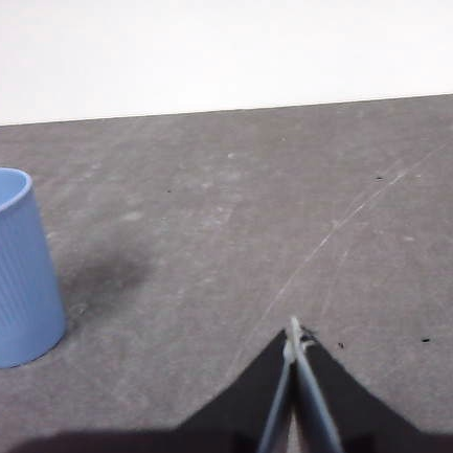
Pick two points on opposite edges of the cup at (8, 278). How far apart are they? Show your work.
Actual size ≈ 12.2 cm
Endpoints: (8, 168), (8, 366)
Size in the image = 366 − 168 = 198 px
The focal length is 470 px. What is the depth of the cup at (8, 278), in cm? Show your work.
Distance = focal length × actual size ÷ size in the image = 470 × 12.2 ÷ 198 = 29.0 cm
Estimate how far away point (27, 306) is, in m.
0.272
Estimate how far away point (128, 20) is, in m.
0.650
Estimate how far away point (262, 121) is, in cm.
66.0
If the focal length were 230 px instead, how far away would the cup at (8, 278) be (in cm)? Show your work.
Distance = focal length × actual size ÷ size in the image = 230 × 12.2 ÷ 198 = 14.2 cm
